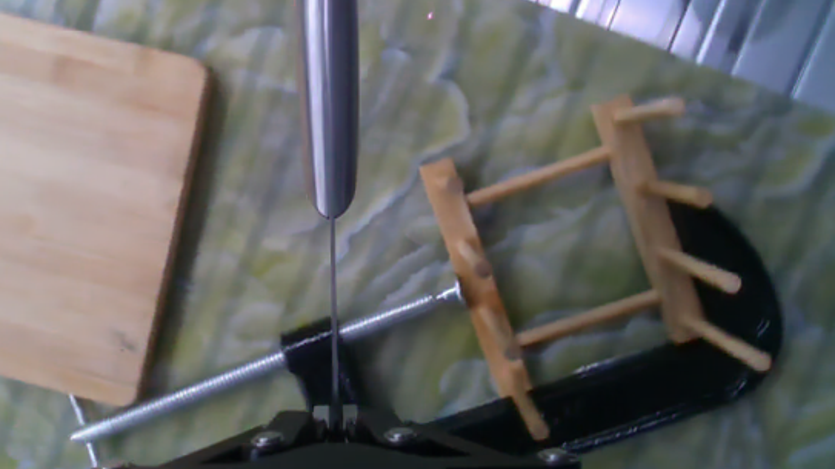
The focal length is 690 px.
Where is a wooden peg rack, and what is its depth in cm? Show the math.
Position in the image: (672, 266)
Edge pixels: (469, 309), (678, 238)
Apparent size = √((678 − 469)² + (309 − 238)²) = 221 px
Physical size ≈ 13.4 cm
Distance from the camera = focal length × physical size ÷ apparent size = 690 × 13.4 ÷ 221 = 41.8 cm
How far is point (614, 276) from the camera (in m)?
0.45
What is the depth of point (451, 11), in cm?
44.7
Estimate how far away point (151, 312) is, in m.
0.46
